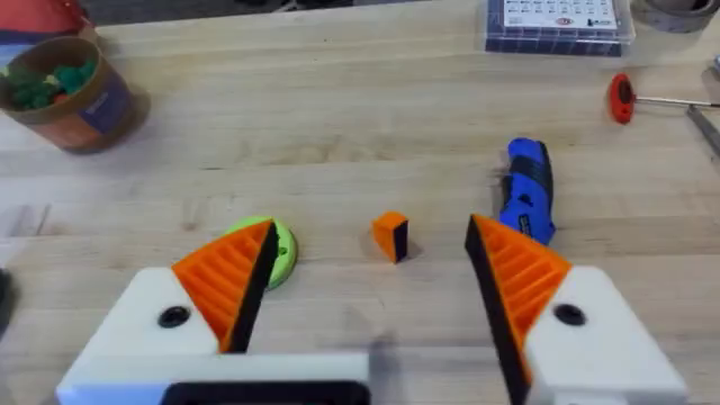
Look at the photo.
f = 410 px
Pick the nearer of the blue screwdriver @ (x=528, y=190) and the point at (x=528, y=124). The blue screwdriver @ (x=528, y=190)
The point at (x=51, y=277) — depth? 485 mm
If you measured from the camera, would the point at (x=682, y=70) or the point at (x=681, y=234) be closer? The point at (x=681, y=234)
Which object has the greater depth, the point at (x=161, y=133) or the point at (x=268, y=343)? The point at (x=161, y=133)
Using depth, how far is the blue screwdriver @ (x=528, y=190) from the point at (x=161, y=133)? 492 mm
